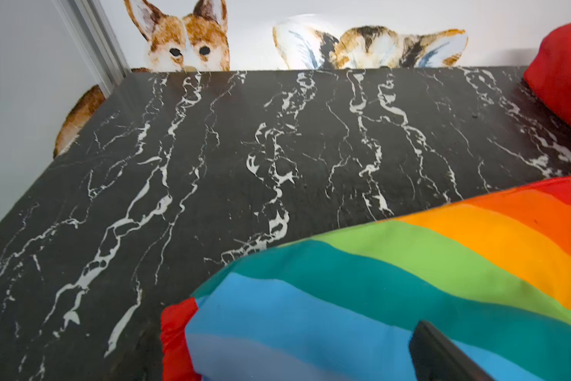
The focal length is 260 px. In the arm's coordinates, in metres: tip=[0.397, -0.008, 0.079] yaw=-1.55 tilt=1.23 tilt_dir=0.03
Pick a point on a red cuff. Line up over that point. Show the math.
Red cuff: pixel (173, 363)
Going straight down, the gripper lands at: (292, 378)
Error right in the image ≈ -0.059 m
Error up in the image ≈ 0.001 m
Image right, in the arm's axes = (cos(yaw), sin(yaw)) = (cos(-1.55), sin(-1.55)) = (0.021, -1.000)
Image up, in the arm's axes = (-sin(yaw), cos(yaw)) = (1.000, 0.021)
Move = error right * image right + error up * image up = -0.059 * (0.021, -1.000) + 0.001 * (1.000, 0.021) = (0.000, 0.059) m
Target = tip + move = (0.397, -0.008) + (0.000, 0.059) = (0.397, 0.051) m
Length of the move = sqrt(0.000^2 + 0.059^2) = 0.059 m
Already lined up (within 0.02 m)? 0.059 >= 0.02, so no
